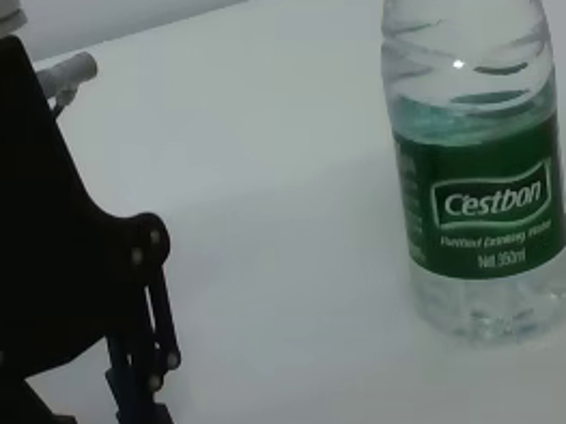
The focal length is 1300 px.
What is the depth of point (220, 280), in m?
0.557
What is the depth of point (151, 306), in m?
0.423
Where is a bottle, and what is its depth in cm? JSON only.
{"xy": [470, 46], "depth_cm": 43.7}
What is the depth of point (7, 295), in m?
0.364
